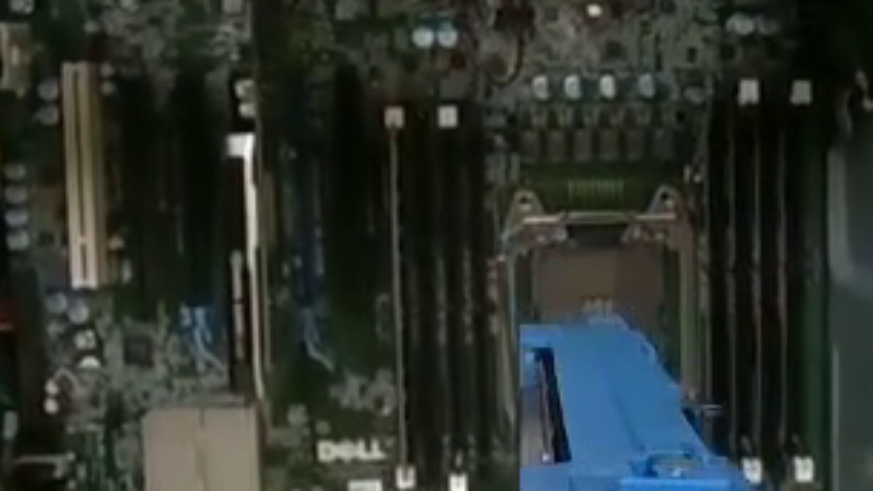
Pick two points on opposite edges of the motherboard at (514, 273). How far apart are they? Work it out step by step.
Real span ~ 31.9 cm
Opposite edges: (25, 335), (826, 235)
Span in pixels = sqrt((826 - 25)**2 + (335 - 235)**2) = 807 px
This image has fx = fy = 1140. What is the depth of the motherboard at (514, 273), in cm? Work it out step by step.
Distance from the camera = focal length * real span / span in pixels = 1140 * 31.9 / 807 = 45.1 cm
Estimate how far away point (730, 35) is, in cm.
44.9
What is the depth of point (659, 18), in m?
0.45
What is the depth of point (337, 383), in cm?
45.5
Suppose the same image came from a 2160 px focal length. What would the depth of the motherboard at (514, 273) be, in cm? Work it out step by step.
Distance from the camera = focal length * real span / span in pixels = 2160 * 31.9 / 807 = 85.4 cm
